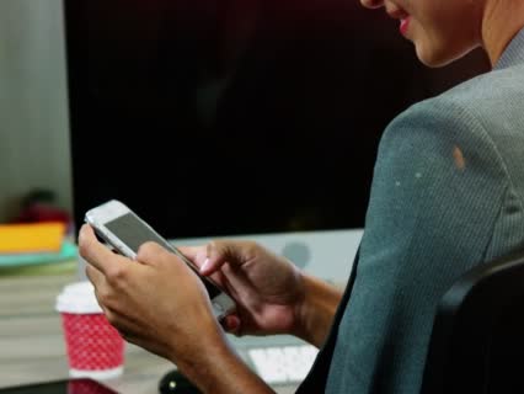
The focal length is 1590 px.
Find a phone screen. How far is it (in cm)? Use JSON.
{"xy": [144, 235], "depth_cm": 135.1}
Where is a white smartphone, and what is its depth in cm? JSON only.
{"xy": [140, 234], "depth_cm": 134.8}
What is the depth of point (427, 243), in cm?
103.3
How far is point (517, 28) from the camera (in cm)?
116.7
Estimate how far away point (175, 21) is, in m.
1.554
